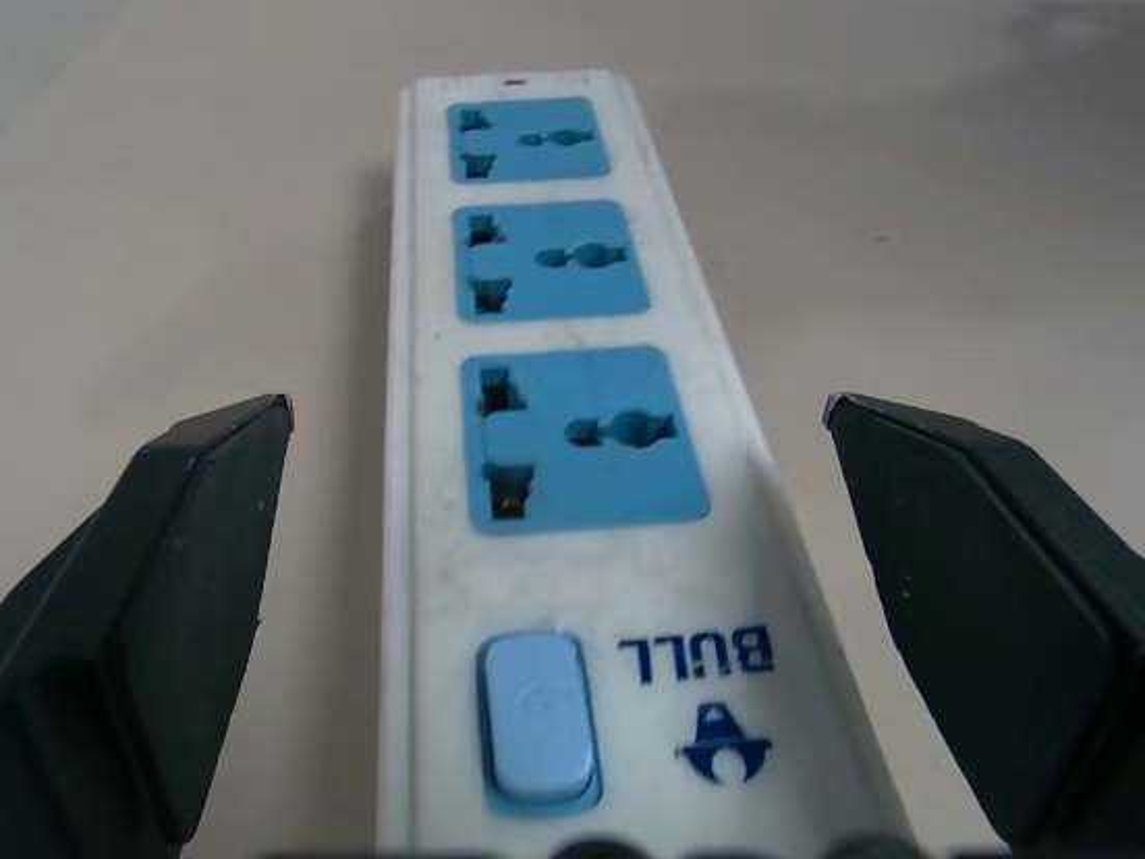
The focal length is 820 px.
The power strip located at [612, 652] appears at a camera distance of four inches.
